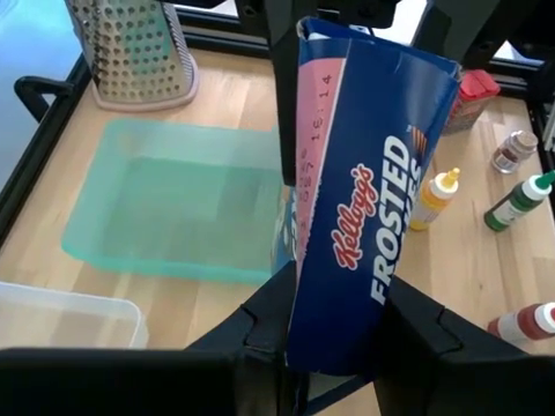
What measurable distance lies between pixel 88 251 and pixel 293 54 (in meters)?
0.414

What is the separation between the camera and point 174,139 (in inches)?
21.13

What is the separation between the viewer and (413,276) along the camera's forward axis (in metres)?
0.462

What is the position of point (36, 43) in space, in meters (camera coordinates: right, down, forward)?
(-1.150, -0.787, 1.828)

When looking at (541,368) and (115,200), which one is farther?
(115,200)

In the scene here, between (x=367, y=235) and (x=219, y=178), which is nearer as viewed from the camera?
(x=367, y=235)

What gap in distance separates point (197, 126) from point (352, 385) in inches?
19.81

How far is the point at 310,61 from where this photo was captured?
0.078 metres

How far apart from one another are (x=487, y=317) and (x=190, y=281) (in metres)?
0.362

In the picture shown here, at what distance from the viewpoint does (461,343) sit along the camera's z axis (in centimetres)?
5.9

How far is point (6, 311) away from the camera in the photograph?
16.43 inches

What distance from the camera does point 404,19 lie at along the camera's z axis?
26.89 inches

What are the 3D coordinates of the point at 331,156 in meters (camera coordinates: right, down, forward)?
(0.011, -0.010, 0.074)

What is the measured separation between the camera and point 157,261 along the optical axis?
45.5 centimetres

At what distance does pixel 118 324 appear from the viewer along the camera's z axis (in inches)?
16.50

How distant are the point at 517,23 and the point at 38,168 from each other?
55.2cm

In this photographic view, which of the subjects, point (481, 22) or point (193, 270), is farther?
point (193, 270)

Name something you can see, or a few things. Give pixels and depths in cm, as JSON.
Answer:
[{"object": "box", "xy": [365, 208], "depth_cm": 7.4}]
